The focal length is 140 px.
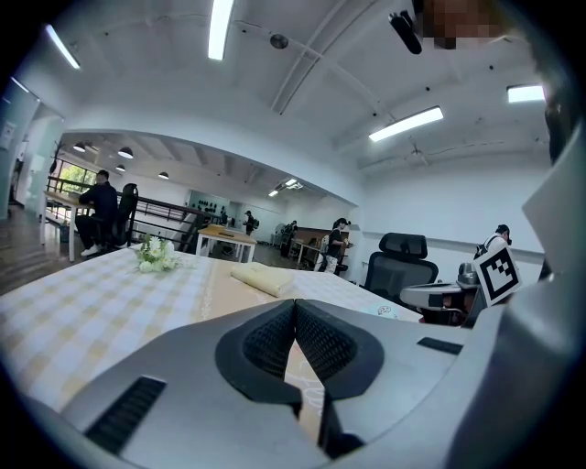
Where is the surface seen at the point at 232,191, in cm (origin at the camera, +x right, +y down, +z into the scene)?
(-231.2, -158.1, 486.2)

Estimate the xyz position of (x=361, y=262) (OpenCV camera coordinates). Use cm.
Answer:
(196.2, 83.4, 372.2)

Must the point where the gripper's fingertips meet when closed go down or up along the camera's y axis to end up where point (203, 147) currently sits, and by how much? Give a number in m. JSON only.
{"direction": "up", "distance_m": 1.806}

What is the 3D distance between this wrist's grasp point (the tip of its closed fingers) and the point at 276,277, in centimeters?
43.4

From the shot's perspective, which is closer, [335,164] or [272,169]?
[272,169]

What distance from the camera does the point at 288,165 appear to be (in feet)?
9.734

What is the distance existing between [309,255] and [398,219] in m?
3.486

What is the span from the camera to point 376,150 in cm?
303.7

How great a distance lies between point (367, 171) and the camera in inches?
156.42

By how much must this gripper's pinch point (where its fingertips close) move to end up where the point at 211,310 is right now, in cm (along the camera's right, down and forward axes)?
(-19.7, 12.6, 16.0)

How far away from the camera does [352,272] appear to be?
386.2 centimetres

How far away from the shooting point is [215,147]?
2251 millimetres

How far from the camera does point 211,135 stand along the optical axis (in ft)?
7.090

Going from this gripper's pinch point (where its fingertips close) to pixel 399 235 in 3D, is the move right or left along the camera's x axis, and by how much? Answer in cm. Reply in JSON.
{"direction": "right", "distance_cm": 83.7}

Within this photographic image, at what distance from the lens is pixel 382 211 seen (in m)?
3.482

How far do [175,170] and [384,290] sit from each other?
20.193 feet

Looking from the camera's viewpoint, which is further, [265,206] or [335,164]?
[265,206]

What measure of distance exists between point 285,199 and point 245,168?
6.986ft

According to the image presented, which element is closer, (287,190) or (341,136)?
(341,136)

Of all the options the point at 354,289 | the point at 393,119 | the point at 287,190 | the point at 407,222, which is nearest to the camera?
the point at 354,289

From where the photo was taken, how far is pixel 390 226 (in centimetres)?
318.1

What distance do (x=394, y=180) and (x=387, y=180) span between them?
0.205 metres

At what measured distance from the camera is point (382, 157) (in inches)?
125.18

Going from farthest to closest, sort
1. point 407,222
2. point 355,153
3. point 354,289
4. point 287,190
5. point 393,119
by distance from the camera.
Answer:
point 287,190, point 355,153, point 407,222, point 393,119, point 354,289

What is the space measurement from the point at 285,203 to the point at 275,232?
1345 millimetres

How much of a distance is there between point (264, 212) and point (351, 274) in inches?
160.27

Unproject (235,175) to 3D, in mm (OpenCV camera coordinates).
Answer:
(-2175, -2207, 4787)
